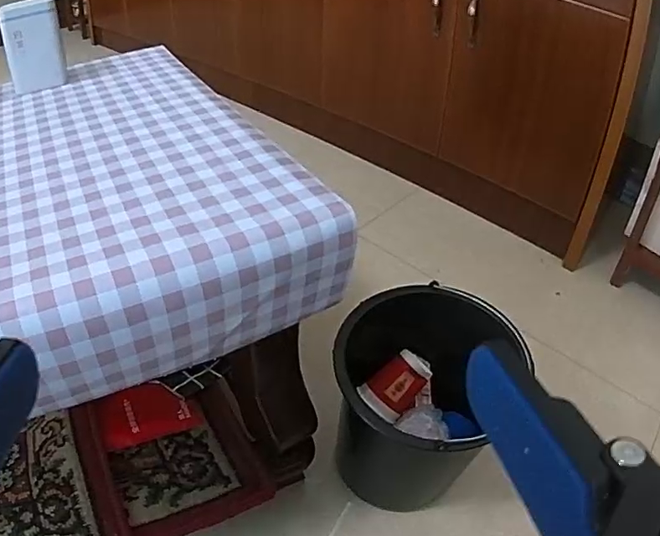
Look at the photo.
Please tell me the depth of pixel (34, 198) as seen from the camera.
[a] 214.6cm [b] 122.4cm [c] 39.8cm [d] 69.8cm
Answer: [c] 39.8cm
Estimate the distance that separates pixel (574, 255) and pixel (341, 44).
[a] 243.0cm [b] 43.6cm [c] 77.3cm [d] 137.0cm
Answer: [c] 77.3cm
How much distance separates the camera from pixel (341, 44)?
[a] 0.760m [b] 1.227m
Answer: [b] 1.227m
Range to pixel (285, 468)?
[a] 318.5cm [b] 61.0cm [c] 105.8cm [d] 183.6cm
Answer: [b] 61.0cm
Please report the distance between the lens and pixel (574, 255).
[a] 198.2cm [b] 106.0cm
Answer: [b] 106.0cm
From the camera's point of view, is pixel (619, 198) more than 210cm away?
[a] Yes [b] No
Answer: [b] No
